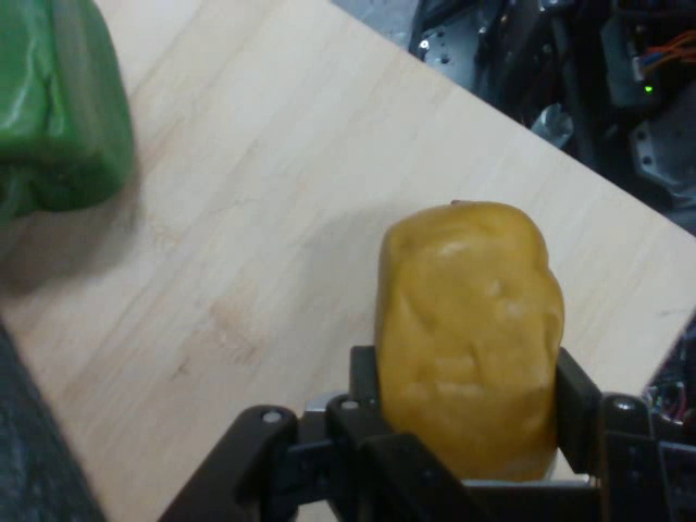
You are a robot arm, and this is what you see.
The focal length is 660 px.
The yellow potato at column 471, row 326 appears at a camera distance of 15 centimeters.
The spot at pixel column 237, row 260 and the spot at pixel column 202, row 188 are 3 centimeters apart.
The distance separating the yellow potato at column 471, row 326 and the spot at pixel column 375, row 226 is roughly 10 centimeters.
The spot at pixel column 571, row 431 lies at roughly 15 centimeters from the camera.
